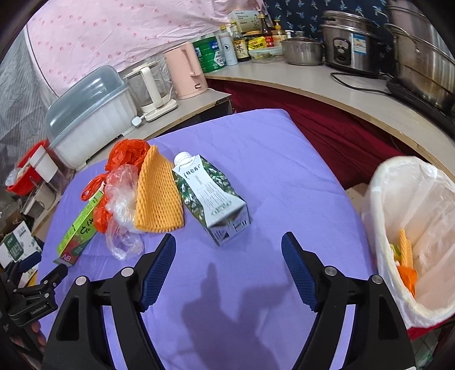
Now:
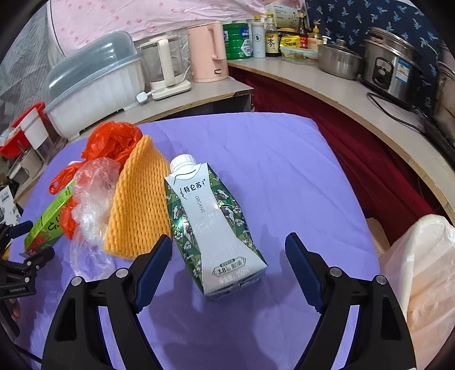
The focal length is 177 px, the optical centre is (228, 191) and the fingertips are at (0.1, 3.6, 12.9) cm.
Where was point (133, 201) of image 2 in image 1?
[151, 190]
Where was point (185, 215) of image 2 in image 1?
[190, 188]
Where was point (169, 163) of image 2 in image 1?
[172, 162]
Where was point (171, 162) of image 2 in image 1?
[174, 159]
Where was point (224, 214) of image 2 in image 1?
[215, 182]
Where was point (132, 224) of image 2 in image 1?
[153, 206]
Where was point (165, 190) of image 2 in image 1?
[174, 177]
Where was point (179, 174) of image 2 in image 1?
[181, 165]
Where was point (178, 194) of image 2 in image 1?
[183, 176]
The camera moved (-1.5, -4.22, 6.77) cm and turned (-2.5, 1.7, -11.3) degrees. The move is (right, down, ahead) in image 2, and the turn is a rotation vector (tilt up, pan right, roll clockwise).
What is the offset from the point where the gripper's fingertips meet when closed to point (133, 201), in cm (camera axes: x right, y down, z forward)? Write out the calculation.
In image 1: (151, 190)
Lens distortion: significant, but it mostly cancels in the depth
Without the rotation = (151, 190) rotated by (2.5, -1.7, 11.3) degrees = (147, 166)
Shift in y = 166 − 201 = -35 px
Pixels from centre = 166 − 191 = -25 px
Depth = (focal length × move down − pixels from centre × move ahead) / shift = (177 × (-4.22) − (-25) × 6.77) / (-35) = (-746.94 − (-169.25)) / (-35) = -577.69 / (-35) = 16.5 cm
Right of the camera ≈ -10.0 cm
Down from the camera ≈ 1.0 cm
From the fingertips = (right, down, depth) − fingertips = (-10.0, 1.0, 16.5) − (0.1, 3.6, 12.9) = (-10.1, -2.6, 3.6) cm
Between the fingers? no
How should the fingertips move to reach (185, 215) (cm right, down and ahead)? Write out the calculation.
In image 1: (190, 188)
Lens distortion: small
Without the rotation = (190, 188) rotated by (2.5, -1.7, 11.3) degrees = (186, 172)
Shift in y = 172 − 215 = -43 px
Pixels from centre = 172 − 191 = -19 px
Depth = (focal length × move down − pixels from centre × move ahead) / shift = (177 × (-4.22) − (-19) × 6.77) / (-43) = (-746.94 − (-128.63)) / (-43) = -618.31 / (-43) = 14.4 cm
Right of the camera = (x − centre x) × depth / focal length = (185 − 228) × 14.4 / 177 = -3.5 cm
Down from the camera = (y − centre y) × depth / focal length = (215 − 191) × 14.4 / 177 = 2.0 cm
From the fingertips = (right, down, depth) − fingertips = (-3.5, 2.0, 14.4) − (0.1, 3.6, 12.9) = (-3.6, -1.6, 1.5) cm
Between the fingers? no
